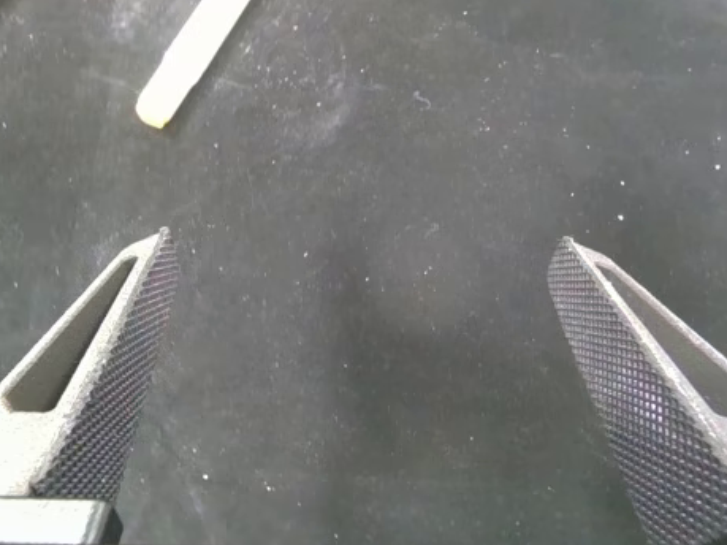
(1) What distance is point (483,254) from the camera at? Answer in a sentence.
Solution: In camera coordinates, point (483,254) has a depth of 8.4 in.
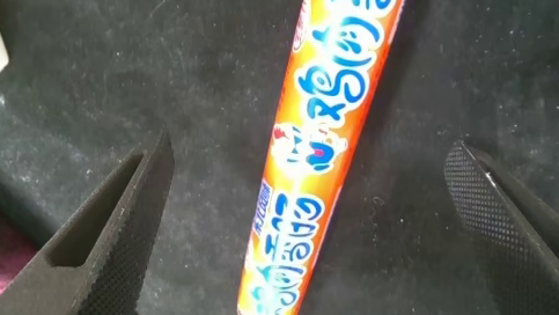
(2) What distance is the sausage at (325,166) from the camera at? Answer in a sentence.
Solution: In camera coordinates, the sausage at (325,166) has a depth of 4.7 in.
